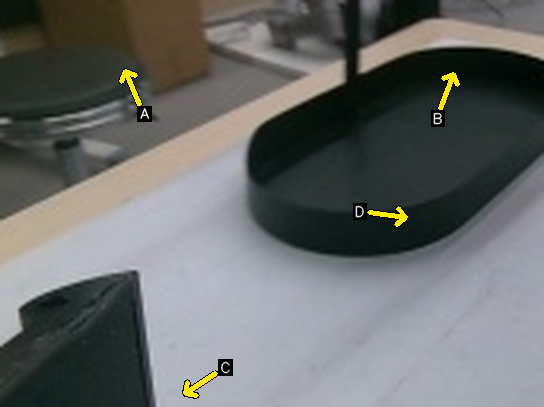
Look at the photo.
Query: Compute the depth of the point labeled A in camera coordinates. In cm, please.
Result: 127.4
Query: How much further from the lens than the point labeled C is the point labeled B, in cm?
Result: 29.0
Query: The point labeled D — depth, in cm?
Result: 37.8
